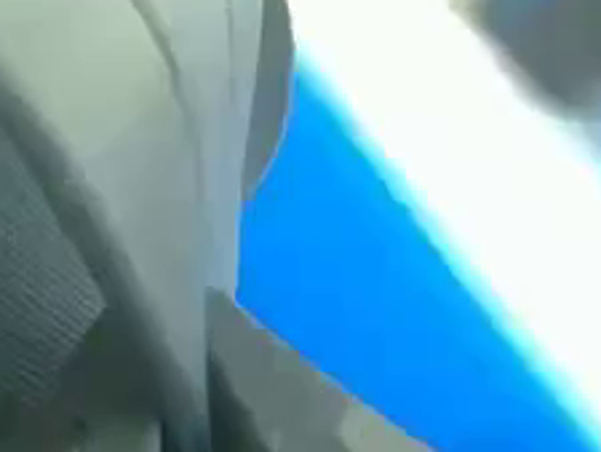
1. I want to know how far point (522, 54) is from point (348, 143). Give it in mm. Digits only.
2614
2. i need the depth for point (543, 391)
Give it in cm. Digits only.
46.9
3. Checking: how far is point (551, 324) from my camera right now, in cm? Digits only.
246.7
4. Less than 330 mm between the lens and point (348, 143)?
no
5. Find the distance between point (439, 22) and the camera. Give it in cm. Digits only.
304.7
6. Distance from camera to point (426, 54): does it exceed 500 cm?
no
